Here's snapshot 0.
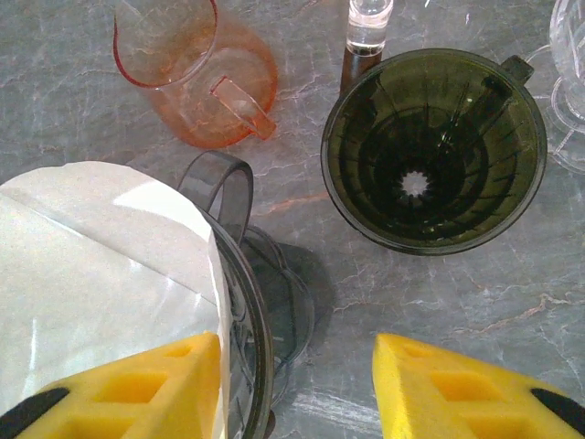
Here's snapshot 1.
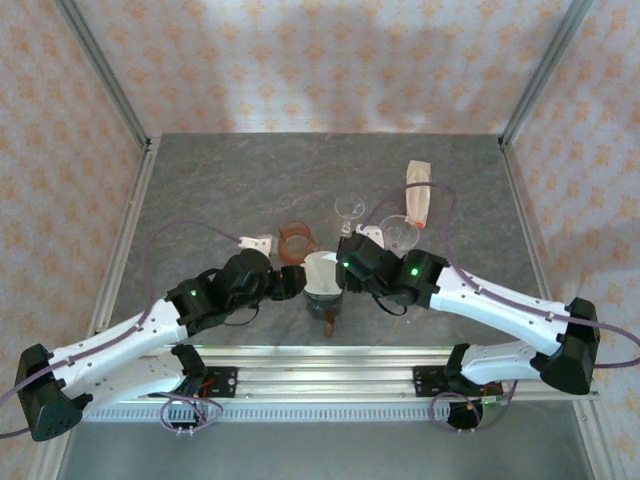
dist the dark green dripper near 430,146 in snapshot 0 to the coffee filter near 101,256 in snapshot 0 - 202 mm
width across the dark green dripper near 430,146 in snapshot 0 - 105 mm
